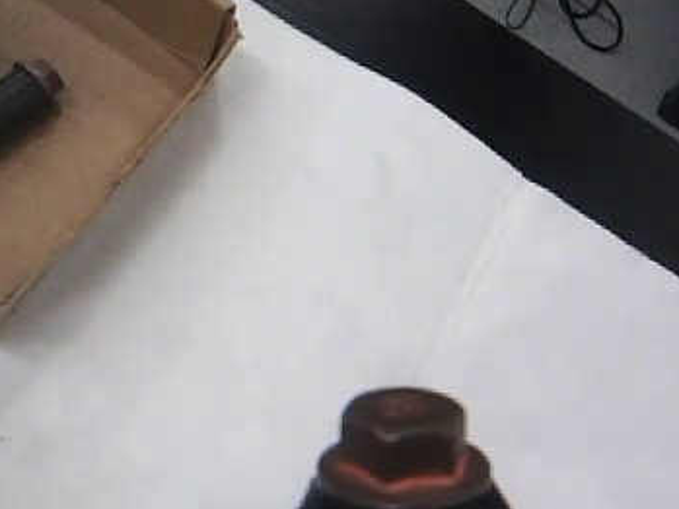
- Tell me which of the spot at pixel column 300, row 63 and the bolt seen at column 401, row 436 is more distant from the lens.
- the spot at pixel column 300, row 63
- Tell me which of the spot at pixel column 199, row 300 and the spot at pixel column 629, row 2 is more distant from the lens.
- the spot at pixel column 629, row 2
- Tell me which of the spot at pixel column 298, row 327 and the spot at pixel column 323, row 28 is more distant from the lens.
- the spot at pixel column 323, row 28
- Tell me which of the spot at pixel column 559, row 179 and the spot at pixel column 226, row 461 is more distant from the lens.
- the spot at pixel column 559, row 179
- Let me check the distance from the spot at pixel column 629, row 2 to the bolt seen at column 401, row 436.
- 160.2 cm
